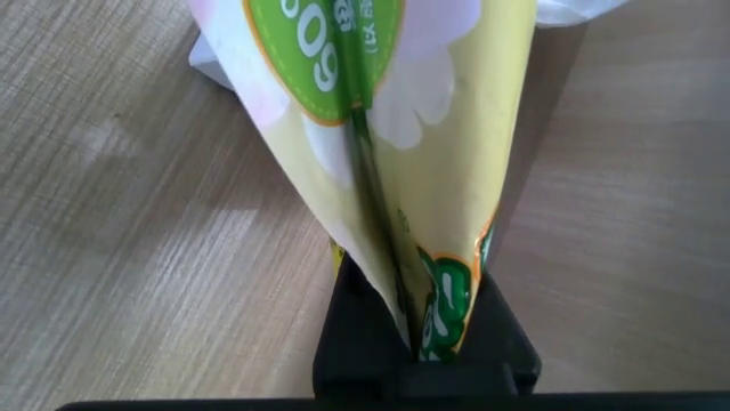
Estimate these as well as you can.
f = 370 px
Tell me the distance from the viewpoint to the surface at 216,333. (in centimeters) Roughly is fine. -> About 24 centimeters from the camera.
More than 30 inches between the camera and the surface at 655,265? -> no
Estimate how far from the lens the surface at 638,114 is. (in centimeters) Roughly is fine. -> Around 34 centimeters.
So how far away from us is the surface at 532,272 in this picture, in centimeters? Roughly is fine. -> 35 centimeters or so.
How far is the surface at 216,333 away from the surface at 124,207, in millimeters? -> That's roughly 97 millimeters.
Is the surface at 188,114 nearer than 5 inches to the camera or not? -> no
